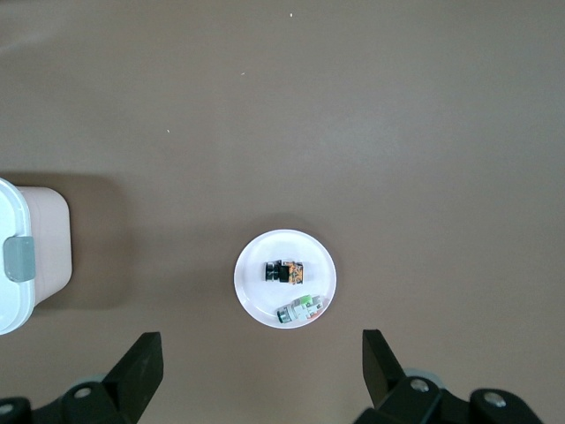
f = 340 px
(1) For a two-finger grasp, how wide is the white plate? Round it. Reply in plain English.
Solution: 18 cm wide.
